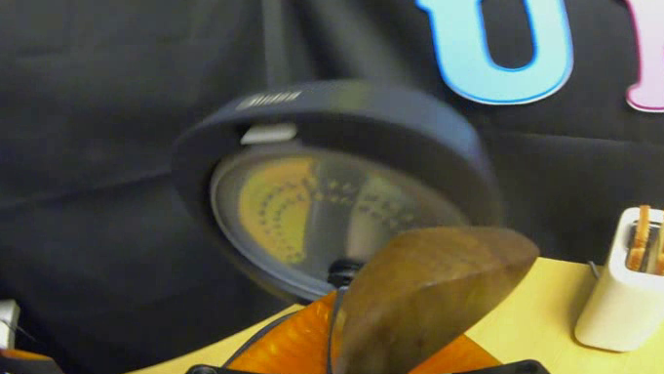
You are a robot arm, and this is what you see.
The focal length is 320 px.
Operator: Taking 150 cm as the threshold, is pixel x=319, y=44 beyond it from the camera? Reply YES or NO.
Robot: NO
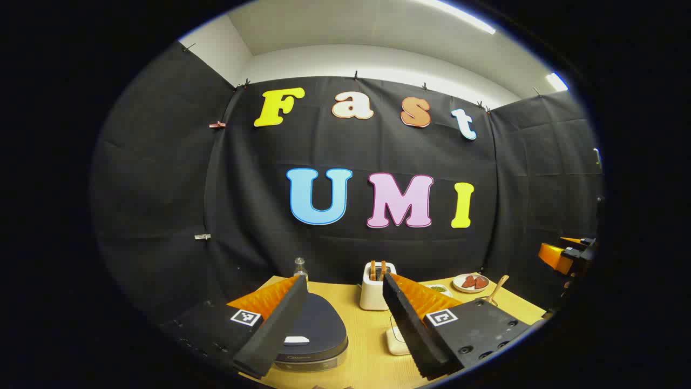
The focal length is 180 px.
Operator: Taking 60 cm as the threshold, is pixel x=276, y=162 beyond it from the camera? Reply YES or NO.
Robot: YES
